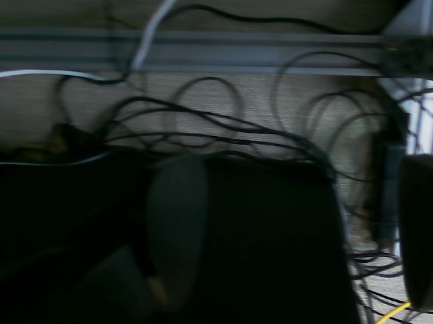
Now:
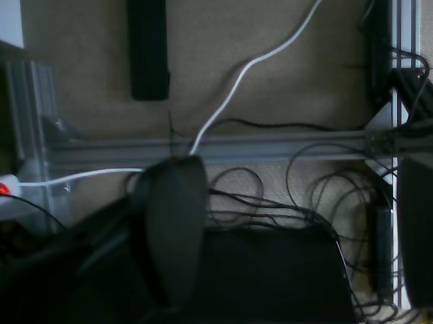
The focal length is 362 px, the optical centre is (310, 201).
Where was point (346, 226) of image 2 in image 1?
[346, 159]
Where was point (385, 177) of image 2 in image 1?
[402, 103]
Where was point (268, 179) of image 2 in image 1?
[249, 95]
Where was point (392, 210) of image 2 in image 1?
[406, 148]
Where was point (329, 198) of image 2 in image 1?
[328, 124]
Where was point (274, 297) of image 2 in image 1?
[249, 303]
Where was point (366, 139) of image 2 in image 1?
[383, 49]
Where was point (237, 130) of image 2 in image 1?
[205, 23]
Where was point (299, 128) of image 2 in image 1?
[292, 25]
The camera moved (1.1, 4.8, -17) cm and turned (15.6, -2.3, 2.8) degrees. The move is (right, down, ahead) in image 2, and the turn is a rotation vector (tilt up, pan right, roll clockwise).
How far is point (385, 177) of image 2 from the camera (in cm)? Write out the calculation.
Same point in image 1: (402, 103)
Lens distortion: small
Corrected for the turn = (402, 103) rotated by (-15.6, 2.3, -2.8) degrees = (412, 199)
Parallax in x = 412 − 385 = 27 px
Pixels from centre = 412 − 310 = 102 px
Depth = (focal length × move right − pixels from centre × move ahead) ÷ parallax = (362 × 1.1 − 102 × (-17)) ÷ 27 = (398.2 − (-1734)) ÷ 27 = 2132.2 ÷ 27 = 79.0 cm
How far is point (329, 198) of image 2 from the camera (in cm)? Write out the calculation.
Same point in image 1: (328, 124)
Lens distortion: small
Corrected for the turn = (328, 124) rotated by (-15.6, 2.3, -2.8) degrees = (341, 223)
Parallax in y = 223 − 198 = 25 px
Pixels from centre = 223 − 201 = 22 px
Depth = (focal length × move down − pixels from centre × move ahead) ÷ parallax = (362 × 4.8 − 22 × (-17)) ÷ 25 = (1737.6 − (-374)) ÷ 25 = 2111.6 ÷ 25 = 84.5 cm
